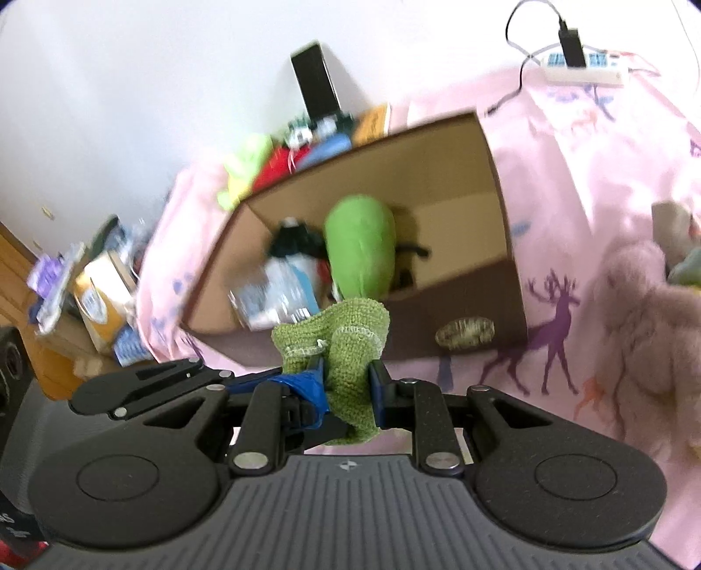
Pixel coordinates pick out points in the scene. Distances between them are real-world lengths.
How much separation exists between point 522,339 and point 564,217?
0.15m

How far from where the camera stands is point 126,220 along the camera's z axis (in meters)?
1.04

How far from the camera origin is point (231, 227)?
15.69 inches

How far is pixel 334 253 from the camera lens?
323mm

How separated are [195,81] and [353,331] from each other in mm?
779

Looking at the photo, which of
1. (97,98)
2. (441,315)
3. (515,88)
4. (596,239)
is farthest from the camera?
(97,98)

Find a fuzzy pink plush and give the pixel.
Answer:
(649,316)

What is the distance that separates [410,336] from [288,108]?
0.64 meters

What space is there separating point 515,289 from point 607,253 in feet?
0.46

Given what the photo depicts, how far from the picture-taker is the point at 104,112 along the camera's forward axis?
668 mm

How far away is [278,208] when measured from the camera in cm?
42.6

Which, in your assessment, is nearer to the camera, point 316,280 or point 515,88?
point 316,280

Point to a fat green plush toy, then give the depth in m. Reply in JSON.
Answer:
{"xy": [362, 246], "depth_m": 0.310}

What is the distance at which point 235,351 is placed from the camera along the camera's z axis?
0.31m

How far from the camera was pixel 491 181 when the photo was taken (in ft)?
1.09

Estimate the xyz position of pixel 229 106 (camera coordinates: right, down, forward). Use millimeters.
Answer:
(-286, -429, 662)

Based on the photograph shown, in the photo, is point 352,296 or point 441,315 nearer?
point 441,315

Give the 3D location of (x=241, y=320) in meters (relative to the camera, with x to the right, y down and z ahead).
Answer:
(-0.124, 0.040, 0.364)

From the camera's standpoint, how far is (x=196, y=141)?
75.3cm

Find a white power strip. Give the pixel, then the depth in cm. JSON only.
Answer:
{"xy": [583, 73], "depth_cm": 34.7}
